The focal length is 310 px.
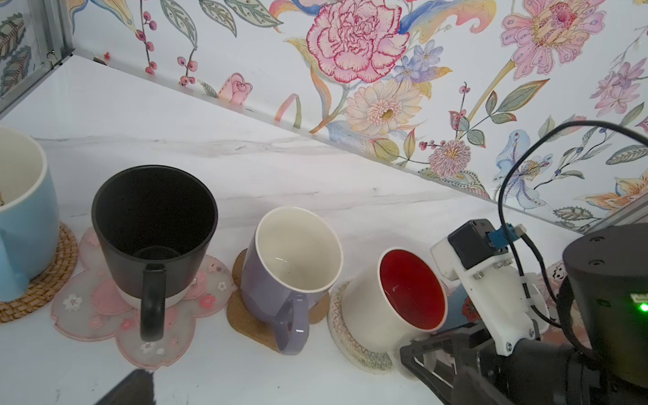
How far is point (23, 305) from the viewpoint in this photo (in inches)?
9.29

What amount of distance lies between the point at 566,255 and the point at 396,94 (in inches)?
17.53

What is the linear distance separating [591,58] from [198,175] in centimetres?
65.7

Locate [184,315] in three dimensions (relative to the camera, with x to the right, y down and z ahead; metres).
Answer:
(-0.136, 0.102, 0.289)

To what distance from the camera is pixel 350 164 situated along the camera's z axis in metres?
0.567

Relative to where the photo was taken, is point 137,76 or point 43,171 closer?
point 43,171

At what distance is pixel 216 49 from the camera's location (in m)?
0.503

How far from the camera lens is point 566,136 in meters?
0.659

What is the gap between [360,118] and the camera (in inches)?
23.69

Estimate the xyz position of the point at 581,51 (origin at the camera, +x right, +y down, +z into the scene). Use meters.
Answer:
(0.420, -0.230, 0.546)

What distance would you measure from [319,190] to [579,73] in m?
0.492

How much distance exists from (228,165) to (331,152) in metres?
0.201

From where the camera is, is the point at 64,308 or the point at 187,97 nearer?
the point at 64,308

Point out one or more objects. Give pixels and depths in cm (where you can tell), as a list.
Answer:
- brown paw coaster [248, 325]: 30.7 cm
- cream coaster [354, 349]: 33.9 cm
- black cup [153, 229]: 29.1 cm
- pink flower coaster [95, 321]: 25.4 cm
- purple cup [286, 272]

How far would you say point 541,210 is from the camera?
797 millimetres

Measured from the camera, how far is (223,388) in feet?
0.877

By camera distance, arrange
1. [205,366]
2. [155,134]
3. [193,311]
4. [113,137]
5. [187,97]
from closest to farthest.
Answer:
1. [205,366]
2. [193,311]
3. [113,137]
4. [155,134]
5. [187,97]

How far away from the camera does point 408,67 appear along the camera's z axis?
1.799 ft
